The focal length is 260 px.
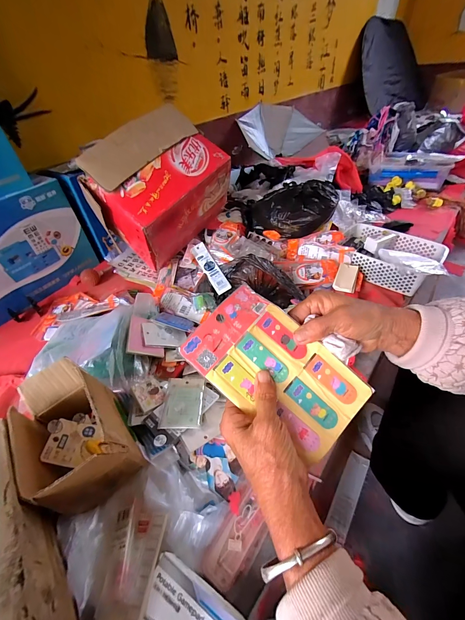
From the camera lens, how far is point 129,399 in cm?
60.1

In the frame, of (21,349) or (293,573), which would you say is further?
(21,349)

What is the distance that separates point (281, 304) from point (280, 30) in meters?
1.809

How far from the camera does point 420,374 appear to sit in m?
0.298

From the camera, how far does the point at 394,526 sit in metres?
0.551

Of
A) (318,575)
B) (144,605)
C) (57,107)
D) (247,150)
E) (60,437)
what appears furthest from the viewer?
(247,150)

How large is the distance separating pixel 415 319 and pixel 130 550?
516mm

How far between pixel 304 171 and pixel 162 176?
812mm

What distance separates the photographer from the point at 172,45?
3.589 feet

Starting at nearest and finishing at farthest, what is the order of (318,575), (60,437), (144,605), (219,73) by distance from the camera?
(318,575)
(144,605)
(60,437)
(219,73)

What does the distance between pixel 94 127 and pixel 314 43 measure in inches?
67.23

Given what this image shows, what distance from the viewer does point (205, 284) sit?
815 mm

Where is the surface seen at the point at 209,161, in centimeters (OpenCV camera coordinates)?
(-7.0, -45.1, 80.3)

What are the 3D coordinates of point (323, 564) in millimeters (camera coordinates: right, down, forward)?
(62, 175, 182)

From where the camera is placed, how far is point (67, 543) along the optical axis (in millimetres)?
420

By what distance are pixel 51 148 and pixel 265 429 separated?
5.094ft

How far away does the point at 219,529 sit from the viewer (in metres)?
0.428

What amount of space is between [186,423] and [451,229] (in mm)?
1254

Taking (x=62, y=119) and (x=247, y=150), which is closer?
(x=62, y=119)

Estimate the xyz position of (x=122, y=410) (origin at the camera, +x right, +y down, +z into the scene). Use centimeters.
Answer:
(-23.0, 20.9, 55.0)

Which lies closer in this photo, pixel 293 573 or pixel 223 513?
pixel 293 573

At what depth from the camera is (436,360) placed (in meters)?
0.278

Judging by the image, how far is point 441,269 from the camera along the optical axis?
710 millimetres
